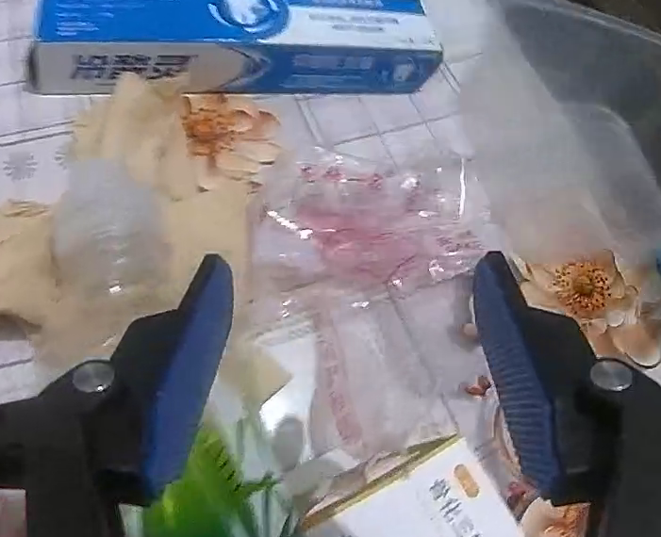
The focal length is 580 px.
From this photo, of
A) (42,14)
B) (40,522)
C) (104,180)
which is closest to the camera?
(40,522)

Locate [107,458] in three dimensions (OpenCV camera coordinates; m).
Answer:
(-0.030, 0.028, 0.074)

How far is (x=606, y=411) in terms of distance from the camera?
75 mm

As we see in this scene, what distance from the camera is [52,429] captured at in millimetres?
75

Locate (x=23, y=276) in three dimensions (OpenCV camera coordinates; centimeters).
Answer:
(-10.2, 0.8, 17.6)

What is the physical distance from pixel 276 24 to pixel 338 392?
0.539 feet

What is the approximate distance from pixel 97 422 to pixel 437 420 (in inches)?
7.09

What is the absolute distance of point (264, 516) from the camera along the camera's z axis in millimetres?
153

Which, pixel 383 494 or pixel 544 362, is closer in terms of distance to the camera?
pixel 544 362

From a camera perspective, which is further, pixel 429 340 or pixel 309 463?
pixel 429 340

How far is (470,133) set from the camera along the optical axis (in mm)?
299

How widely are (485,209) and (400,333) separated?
8.1 centimetres

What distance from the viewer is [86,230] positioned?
17.1 cm

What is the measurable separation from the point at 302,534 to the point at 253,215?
0.134 metres

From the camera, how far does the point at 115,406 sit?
3.27 inches

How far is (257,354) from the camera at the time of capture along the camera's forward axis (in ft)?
0.723

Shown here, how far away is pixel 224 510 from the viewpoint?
0.474 ft
